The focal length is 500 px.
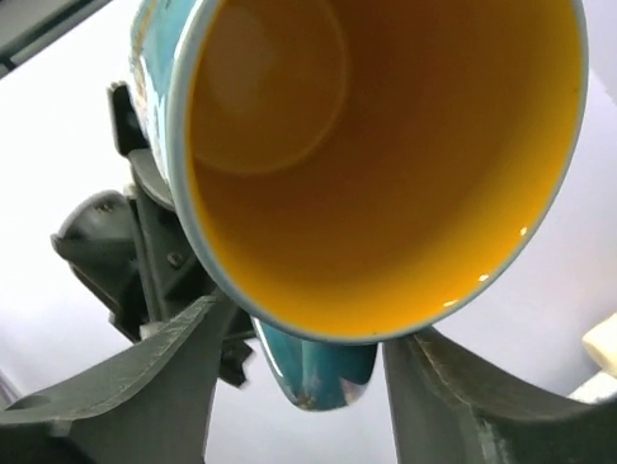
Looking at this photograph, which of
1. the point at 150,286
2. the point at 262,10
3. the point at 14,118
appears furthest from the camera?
the point at 14,118

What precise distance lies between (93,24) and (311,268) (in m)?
0.714

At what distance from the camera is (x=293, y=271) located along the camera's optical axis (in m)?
0.126

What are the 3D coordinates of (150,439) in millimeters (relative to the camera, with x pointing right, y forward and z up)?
(-28, 89, -37)

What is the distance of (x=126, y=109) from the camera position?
0.898 ft

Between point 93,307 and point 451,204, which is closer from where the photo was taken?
point 451,204

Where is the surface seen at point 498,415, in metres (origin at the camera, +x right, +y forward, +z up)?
(0.024, 0.061, -0.023)

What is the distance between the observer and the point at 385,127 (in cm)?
16.7

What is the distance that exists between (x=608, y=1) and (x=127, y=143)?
0.740m

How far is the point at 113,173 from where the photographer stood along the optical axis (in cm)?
72.1

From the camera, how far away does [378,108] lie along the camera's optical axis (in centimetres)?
17.2

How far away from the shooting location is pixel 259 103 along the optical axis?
18.4cm

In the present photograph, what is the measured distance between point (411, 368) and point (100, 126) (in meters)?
0.714

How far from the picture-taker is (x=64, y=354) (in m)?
0.737

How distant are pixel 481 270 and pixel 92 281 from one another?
0.276 meters

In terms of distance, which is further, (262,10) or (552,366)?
(552,366)

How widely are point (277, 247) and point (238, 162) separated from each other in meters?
0.060

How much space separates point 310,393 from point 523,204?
7.3 cm

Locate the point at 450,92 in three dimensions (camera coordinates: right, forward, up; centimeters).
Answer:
(4.1, 14.3, 4.0)

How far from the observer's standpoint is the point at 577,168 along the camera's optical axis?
80.7 centimetres

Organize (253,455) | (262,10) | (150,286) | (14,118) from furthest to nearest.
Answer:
(253,455), (14,118), (150,286), (262,10)

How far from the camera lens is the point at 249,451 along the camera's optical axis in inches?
31.15

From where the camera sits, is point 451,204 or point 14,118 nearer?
point 451,204
